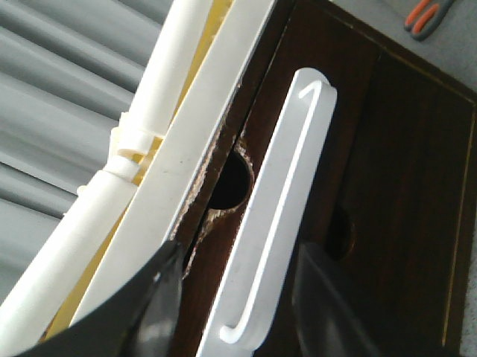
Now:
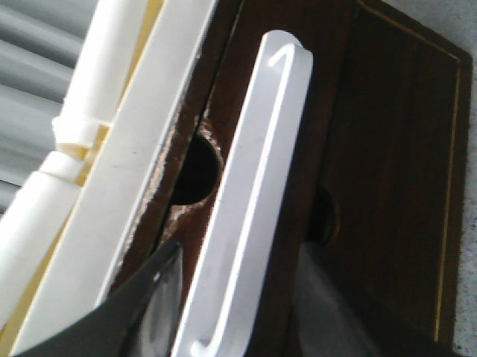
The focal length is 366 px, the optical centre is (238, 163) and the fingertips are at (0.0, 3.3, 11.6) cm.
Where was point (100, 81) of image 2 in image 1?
[157, 100]
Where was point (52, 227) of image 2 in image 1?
[112, 217]
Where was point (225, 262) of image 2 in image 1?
[252, 261]
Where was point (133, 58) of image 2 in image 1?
[185, 83]
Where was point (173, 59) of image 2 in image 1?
[218, 87]
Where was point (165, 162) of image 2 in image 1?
[206, 172]
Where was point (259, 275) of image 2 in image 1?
[281, 274]
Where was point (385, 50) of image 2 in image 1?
[405, 90]
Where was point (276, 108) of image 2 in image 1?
[303, 135]
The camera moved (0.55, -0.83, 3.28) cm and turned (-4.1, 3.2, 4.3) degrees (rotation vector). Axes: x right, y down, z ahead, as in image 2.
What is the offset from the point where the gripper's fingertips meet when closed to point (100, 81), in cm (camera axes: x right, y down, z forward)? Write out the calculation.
Same point in image 1: (157, 100)
Lens distortion: small
With the camera's turn undone = (157, 100) rotated by (4.1, -3.2, -4.3) degrees = (128, 79)
Disparity in x = 128 − 100 = 28 px
Pixels from centre = 128 − 238 = -110 px
Depth = (focal length × move right − pixels from centre × move ahead) / disparity = (366 × 0.55 − (-110) × 3.28) / 28 = (201.3 − (-360.8)) / 28 = 562.1 / 28 = 20.1 cm
Right of the camera = (x − centre x) × depth / focal length = (100 − 238) × 20.1 / 366 = -7.6 cm
Down from the camera = (y − centre y) × depth / focal length = (81 − 163) × 20.1 / 366 = -4.5 cm
From the fingertips = (right, down, depth) − fingertips = (-7.6, -4.5, 20.1) − (0.0, 3.3, 11.6) = (-7.6, -7.8, 8.5) cm
Between the fingers? no
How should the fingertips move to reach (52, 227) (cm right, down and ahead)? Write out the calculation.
Same point in image 1: (112, 217)
Lens distortion: small
With the camera's turn undone = (112, 217) rotated by (4.1, -3.2, -4.3) degrees = (93, 201)
Disparity in x = 93 − 52 = 41 px
Pixels from centre = 93 − 238 = -145 px
Depth = (focal length × move right − pixels from centre × move ahead) / disparity = (366 × 0.55 − (-145) × 3.28) / 41 = (201.3 − (-475.6)) / 41 = 676.9 / 41 = 16.5 cm
Right of the camera = (x − centre x) × depth / focal length = (52 − 238) × 16.5 / 366 = -8.4 cm
Down from the camera = (y − centre y) × depth / focal length = (227 − 163) × 16.5 / 366 = 2.9 cm
From the fingertips = (right, down, depth) − fingertips = (-8.4, 2.9, 16.5) − (0.0, 3.3, 11.6) = (-8.4, -0.4, 4.9) cm
Between the fingers? no
